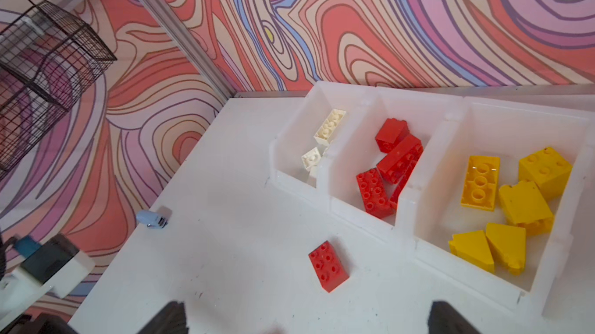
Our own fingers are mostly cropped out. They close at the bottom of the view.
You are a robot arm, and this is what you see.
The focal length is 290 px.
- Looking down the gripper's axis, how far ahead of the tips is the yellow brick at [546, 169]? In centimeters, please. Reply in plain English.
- In the pointing direction, the distance still to close between the jaws and the yellow brick at [546, 169] is 19.3 cm.
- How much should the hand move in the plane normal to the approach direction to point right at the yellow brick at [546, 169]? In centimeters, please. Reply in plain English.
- The in-plane displacement from the gripper axis to the yellow brick at [546, 169] amounts to 23.8 cm to the right and 5.9 cm down.
